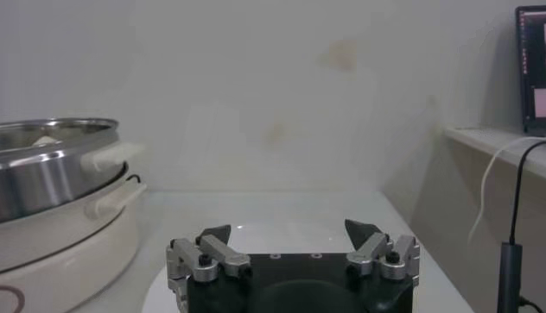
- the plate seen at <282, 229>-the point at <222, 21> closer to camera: the plate seen at <282, 229>
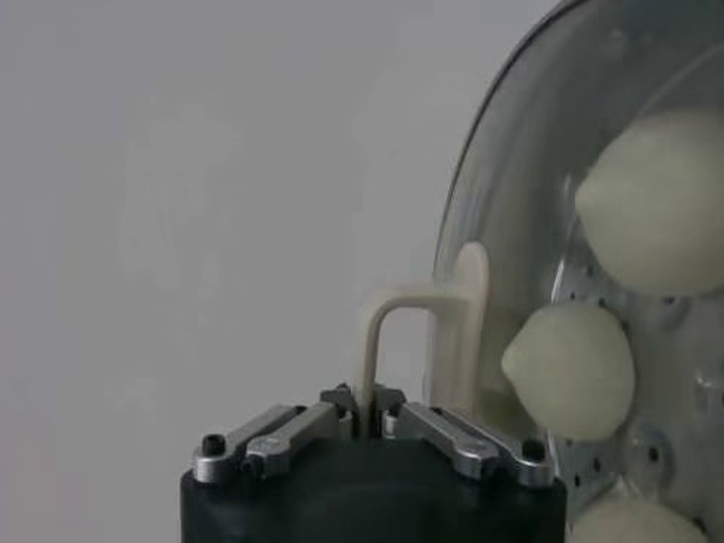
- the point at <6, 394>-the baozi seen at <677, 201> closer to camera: the baozi seen at <677, 201>
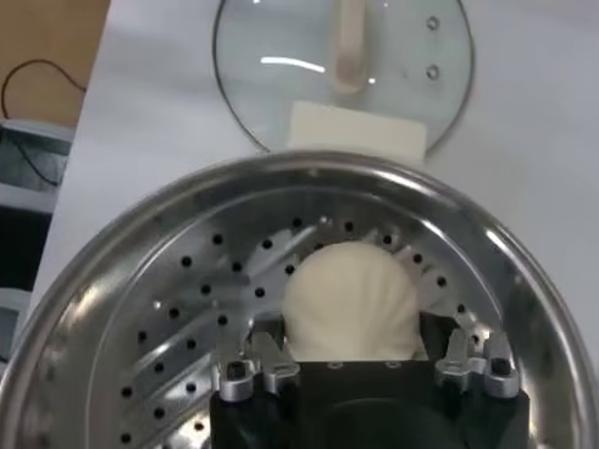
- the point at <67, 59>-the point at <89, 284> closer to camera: the point at <89, 284>
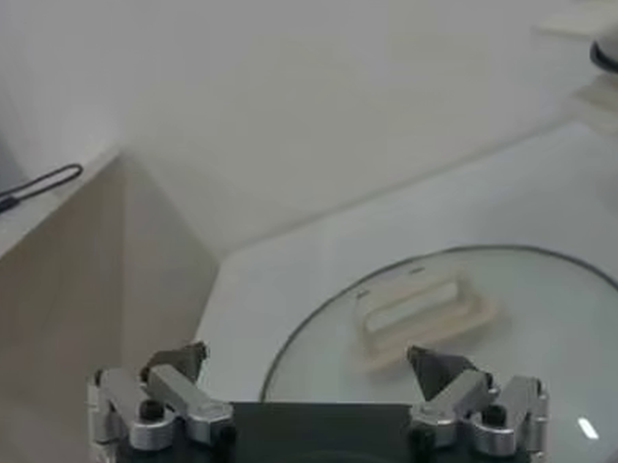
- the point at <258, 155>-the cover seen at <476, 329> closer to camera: the cover seen at <476, 329>
